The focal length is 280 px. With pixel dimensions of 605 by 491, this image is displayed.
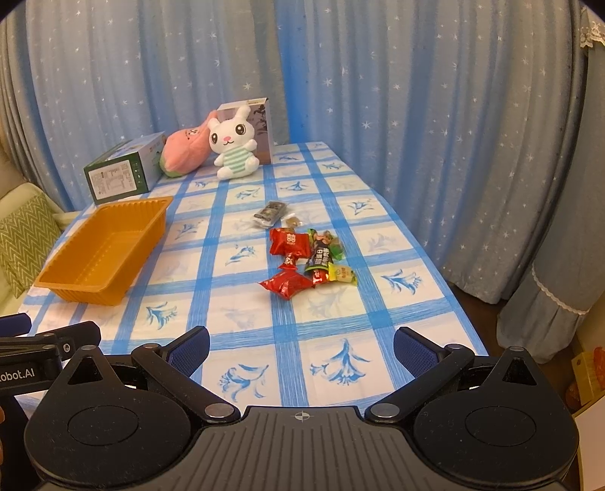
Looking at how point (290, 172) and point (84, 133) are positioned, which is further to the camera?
point (84, 133)

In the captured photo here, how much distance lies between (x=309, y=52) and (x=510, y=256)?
3.917ft

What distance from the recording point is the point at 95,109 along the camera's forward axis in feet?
2.826

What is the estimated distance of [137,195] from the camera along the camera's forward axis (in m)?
0.698

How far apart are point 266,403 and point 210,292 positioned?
7.68 inches

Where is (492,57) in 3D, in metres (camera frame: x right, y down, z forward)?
(0.660, -0.707, 0.610)

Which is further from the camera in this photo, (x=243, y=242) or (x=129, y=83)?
(x=129, y=83)

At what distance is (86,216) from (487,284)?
5.505ft

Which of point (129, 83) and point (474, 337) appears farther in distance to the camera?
point (129, 83)

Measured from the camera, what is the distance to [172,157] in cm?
69.6

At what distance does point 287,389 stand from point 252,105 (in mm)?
681

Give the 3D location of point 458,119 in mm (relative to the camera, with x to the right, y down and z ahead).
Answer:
(567, -516, 815)

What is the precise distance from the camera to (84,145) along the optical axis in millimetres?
990

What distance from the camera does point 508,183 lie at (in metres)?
0.907

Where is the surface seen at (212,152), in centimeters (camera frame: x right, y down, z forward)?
(-29.6, -36.3, 85.4)

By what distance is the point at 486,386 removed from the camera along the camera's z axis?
0.058 meters

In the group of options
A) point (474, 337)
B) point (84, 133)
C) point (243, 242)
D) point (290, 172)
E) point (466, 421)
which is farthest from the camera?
point (84, 133)

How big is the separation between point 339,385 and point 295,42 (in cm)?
98.3

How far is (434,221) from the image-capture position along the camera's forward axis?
110.1 centimetres

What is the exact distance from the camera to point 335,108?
0.859 metres

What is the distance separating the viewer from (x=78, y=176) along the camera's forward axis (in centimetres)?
109.8

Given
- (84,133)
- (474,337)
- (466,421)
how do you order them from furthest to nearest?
(84,133), (474,337), (466,421)

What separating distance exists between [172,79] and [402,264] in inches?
38.89
